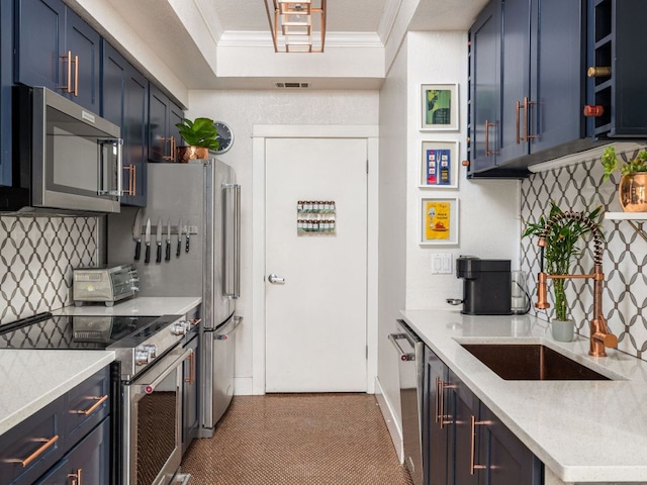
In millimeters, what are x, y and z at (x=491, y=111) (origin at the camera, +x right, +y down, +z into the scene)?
(782, -609, 2484)

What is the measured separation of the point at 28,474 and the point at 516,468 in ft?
4.05

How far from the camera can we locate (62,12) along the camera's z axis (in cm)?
214

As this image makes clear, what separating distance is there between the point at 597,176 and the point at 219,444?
2.58 m

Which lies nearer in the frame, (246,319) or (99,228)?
(99,228)

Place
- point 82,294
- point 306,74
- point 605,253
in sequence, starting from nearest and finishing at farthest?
point 605,253
point 82,294
point 306,74

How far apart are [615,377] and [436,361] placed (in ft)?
2.22

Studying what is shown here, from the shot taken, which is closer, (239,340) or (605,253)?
(605,253)

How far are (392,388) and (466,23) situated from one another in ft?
7.29

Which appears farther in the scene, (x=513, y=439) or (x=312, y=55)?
(x=312, y=55)

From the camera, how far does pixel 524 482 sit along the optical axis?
4.02 feet

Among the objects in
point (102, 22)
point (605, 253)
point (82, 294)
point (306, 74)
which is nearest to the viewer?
point (605, 253)

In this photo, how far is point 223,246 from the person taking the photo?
358 centimetres

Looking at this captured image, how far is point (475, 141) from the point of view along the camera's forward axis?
2.76 m

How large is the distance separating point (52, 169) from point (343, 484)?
2.06 meters

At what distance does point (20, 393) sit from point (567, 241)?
76.1 inches

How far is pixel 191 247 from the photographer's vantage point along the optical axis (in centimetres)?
335

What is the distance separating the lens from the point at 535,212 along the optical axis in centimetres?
273

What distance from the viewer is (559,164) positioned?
2.26 m

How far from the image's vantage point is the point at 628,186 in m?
1.58

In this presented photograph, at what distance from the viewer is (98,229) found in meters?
3.35

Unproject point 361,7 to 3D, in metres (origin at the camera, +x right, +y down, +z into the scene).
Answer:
(0.24, -1.48, 3.37)

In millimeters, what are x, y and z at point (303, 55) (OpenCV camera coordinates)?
(-142, -1347, 3838)
